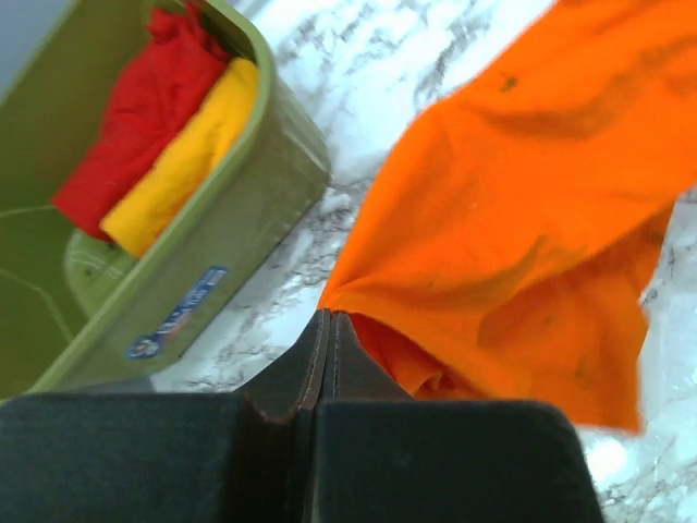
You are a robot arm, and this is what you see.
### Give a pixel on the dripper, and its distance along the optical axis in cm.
I don't see any dripper in this image.

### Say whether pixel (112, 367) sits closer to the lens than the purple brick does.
I can't tell, because I don't see any purple brick.

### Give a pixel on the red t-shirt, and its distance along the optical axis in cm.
(142, 110), 45.3 centimeters

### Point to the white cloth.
I can't tell, because I don't see any white cloth.

